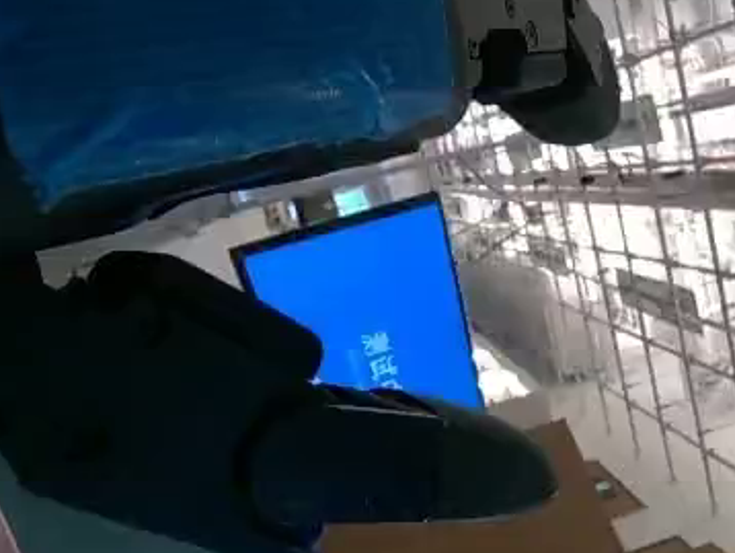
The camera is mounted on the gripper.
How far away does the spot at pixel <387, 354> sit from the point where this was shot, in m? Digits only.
1.39
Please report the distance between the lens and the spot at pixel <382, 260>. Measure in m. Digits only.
1.36
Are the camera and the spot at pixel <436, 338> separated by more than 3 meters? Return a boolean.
false
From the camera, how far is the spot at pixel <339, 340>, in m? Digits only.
1.38
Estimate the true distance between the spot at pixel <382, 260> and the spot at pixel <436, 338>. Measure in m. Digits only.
0.17
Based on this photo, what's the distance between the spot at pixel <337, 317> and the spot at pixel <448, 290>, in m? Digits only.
0.19
